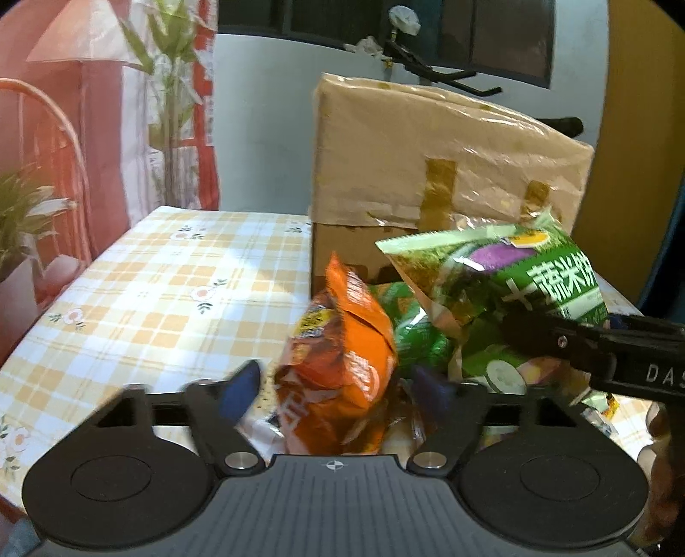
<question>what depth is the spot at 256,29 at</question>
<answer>39.5 in</answer>
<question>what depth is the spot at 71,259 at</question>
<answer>14.3 in</answer>
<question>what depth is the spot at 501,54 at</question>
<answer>44.2 in</answer>
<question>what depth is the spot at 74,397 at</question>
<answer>7.6 in</answer>
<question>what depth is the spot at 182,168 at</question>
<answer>26.2 in</answer>
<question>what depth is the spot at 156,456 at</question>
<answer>2.1 in</answer>
